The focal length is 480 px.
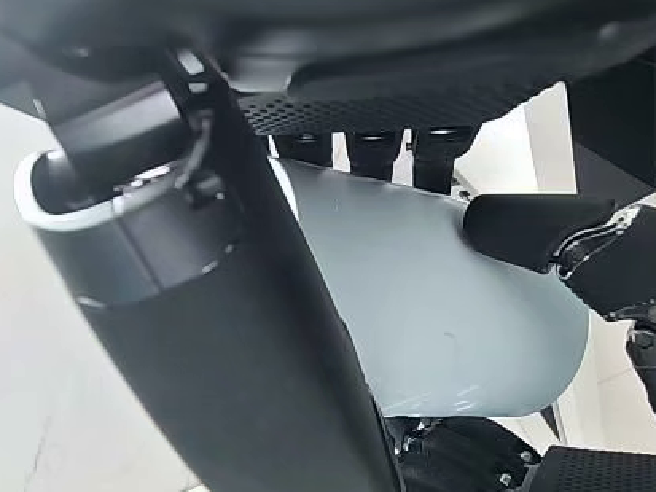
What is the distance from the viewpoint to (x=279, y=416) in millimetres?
72

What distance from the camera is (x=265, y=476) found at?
0.253ft

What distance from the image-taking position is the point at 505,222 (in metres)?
0.143

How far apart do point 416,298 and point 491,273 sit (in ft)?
0.096

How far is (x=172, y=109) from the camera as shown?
0.055m

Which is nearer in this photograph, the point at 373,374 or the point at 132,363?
the point at 132,363

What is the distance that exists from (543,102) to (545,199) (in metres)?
0.334

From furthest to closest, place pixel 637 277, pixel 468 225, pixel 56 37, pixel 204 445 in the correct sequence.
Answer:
pixel 468 225
pixel 637 277
pixel 204 445
pixel 56 37

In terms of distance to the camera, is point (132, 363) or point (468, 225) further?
point (468, 225)

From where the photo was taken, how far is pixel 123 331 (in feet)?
0.205

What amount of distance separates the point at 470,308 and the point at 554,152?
1.214 feet

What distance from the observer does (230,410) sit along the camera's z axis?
0.070 metres

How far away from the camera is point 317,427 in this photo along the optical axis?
0.077 m

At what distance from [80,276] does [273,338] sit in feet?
0.086

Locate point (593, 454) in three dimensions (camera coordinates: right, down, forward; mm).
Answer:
(98, 77, 178)

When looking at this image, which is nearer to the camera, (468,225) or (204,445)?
(204,445)

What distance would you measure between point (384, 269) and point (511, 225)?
0.040 metres

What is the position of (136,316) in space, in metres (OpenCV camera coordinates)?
(-0.025, 0.009, 0.061)

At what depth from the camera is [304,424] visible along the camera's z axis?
0.075 meters

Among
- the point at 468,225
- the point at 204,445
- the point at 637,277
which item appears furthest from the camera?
the point at 468,225

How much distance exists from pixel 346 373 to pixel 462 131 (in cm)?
7.8

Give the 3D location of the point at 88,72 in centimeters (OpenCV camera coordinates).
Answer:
(-2.6, -1.9, 5.3)

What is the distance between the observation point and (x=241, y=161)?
61 millimetres
